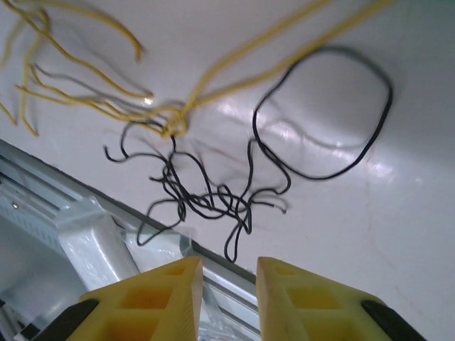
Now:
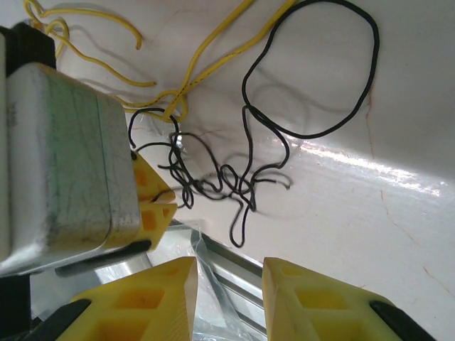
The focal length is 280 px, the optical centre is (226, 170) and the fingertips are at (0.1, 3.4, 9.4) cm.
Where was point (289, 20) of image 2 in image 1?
[304, 64]
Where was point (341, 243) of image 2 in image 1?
[328, 262]
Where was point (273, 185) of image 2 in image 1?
[270, 209]
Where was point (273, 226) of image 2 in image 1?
[266, 243]
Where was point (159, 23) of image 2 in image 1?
[164, 37]
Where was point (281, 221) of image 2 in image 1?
[274, 239]
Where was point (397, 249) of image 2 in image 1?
[376, 271]
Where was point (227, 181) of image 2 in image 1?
[223, 200]
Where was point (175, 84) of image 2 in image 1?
[176, 102]
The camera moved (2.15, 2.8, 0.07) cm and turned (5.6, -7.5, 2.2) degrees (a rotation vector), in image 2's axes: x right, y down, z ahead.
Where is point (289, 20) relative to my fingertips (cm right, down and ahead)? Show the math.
Match in image 1: (304, 64)
Lens distortion: small
Corrected for the turn = (304, 64) rotated by (-5.6, 7.5, -2.2) degrees = (338, 87)
Disparity in y = 87 − 20 = 67 px
Pixels from centre = 87 − 170 = -83 px
Depth = (focal length × move down − pixels from centre × move ahead) / disparity = (280 × 2.8 − (-83) × 0.07) / 67 = (784 − (-5.81)) / 67 = 789.81 / 67 = 11.8 cm
Right of the camera = (x − centre x) × depth / focal length = (289 − 226) × 11.8 / 280 = 2.7 cm
Down from the camera = (y − centre y) × depth / focal length = (20 − 170) × 11.8 / 280 = -6.3 cm
Offset = (right, down, depth) − fingertips = (2.7, -6.3, 11.8) − (0.1, 3.4, 9.4) = (2.6, -9.7, 2.4) cm
Between the fingers? no
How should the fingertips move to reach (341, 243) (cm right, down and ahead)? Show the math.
Match in image 1: (328, 262)
Lens distortion: small
Corrected for the turn = (328, 262) rotated by (-5.6, 7.5, -2.2) degrees = (381, 295)
Disparity in y = 295 − 243 = 52 px
Pixels from centre = 295 − 170 = 125 px
Depth = (focal length × move down − pixels from centre × move ahead) / disparity = (280 × 2.8 − 125 × 0.07) / 52 = (784 − 8.75) / 52 = 775.25 / 52 = 14.9 cm
Right of the camera = (x − centre x) × depth / focal length = (341 − 226) × 14.9 / 280 = 6.1 cm
Down from the camera = (y − centre y) × depth / focal length = (243 − 170) × 14.9 / 280 = 3.9 cm
Offset = (right, down, depth) − fingertips = (6.1, 3.9, 14.9) − (0.1, 3.4, 9.4) = (6.0, 0.5, 5.5) cm
Between the fingers? no
